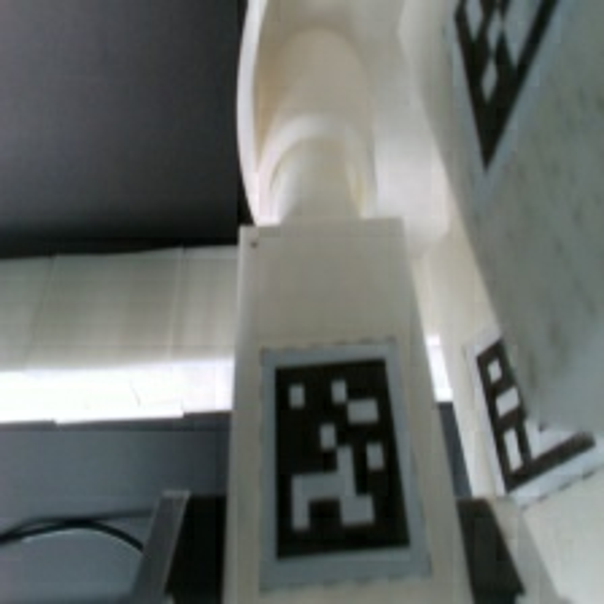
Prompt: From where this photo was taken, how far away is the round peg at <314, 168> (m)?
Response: Approximately 0.093 m.

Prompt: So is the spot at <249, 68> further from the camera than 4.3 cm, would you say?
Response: yep

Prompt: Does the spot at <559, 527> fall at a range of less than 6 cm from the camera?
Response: nope

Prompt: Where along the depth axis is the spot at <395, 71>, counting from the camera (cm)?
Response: Its depth is about 11.6 cm.

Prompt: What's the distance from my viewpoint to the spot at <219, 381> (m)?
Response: Somewhere near 0.156 m.

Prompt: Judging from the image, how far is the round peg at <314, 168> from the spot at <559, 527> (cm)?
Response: About 7.2 cm apart.

